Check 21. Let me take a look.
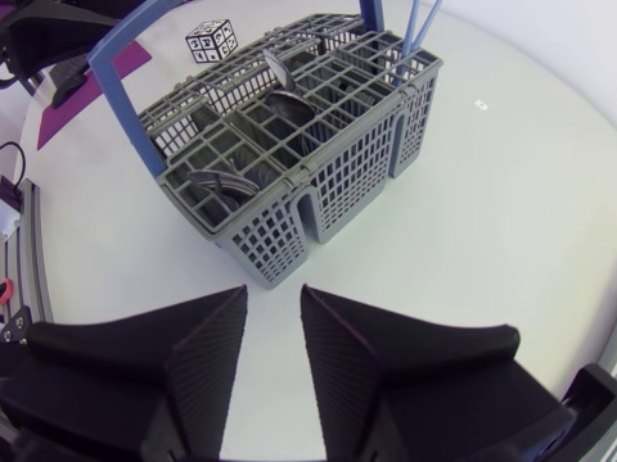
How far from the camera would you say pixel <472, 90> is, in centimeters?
Approx. 33.2 centimetres

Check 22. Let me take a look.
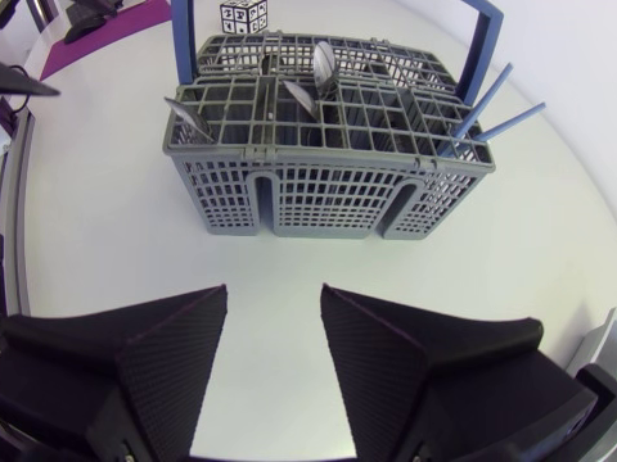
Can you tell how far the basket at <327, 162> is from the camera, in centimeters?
Approx. 16.4 centimetres

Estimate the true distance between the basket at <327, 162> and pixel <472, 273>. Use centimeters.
Approx. 20.5 centimetres

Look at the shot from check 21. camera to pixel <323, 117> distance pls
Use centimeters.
Approx. 17.4 centimetres

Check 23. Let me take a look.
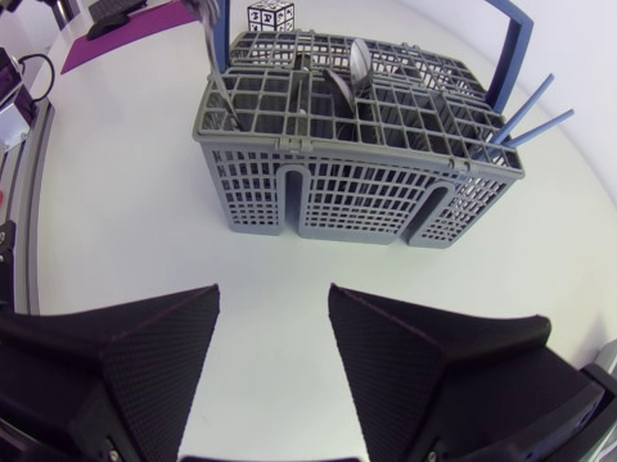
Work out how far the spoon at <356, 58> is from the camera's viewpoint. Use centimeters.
Approx. 15.5 centimetres

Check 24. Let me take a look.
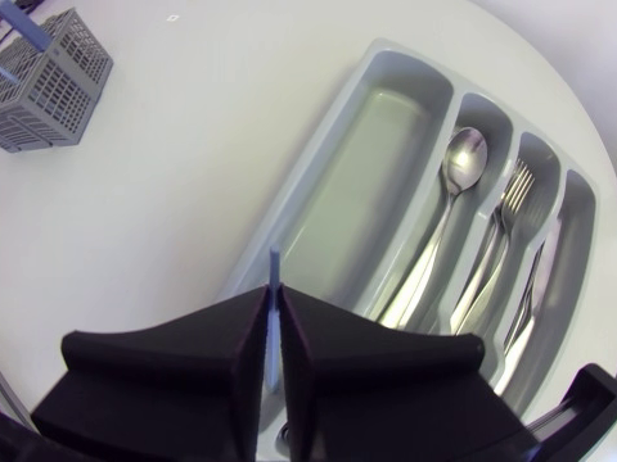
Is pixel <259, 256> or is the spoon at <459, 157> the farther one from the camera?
The spoon at <459, 157>

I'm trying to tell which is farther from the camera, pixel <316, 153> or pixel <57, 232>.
Pixel <57, 232>

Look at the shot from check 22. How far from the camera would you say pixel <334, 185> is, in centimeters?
Approx. 19.5 centimetres

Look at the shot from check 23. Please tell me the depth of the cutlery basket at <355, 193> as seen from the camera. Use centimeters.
Approx. 19.1 centimetres

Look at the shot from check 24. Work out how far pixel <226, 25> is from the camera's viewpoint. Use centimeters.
Approx. 30.1 centimetres

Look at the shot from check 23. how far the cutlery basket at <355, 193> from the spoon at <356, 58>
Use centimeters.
Approx. 8.8 centimetres

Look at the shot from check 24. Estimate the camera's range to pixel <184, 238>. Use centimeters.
Approx. 24.5 centimetres

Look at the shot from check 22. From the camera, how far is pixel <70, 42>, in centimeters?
Approx. 42.4 centimetres

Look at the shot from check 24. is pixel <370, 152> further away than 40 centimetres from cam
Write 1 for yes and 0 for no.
0

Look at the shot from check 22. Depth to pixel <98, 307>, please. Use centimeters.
Approx. 21.3 centimetres

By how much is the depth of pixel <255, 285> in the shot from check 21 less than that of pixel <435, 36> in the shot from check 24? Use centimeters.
4.0 centimetres

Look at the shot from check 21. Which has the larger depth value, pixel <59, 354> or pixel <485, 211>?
Pixel <485, 211>

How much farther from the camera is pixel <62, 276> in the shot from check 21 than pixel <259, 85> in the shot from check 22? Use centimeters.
9.8 centimetres

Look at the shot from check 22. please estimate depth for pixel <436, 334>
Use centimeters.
Approx. 6.3 centimetres

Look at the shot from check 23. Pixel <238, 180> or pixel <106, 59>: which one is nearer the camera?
Pixel <238, 180>

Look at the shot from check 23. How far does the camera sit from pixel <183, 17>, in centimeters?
Approx. 49.1 centimetres

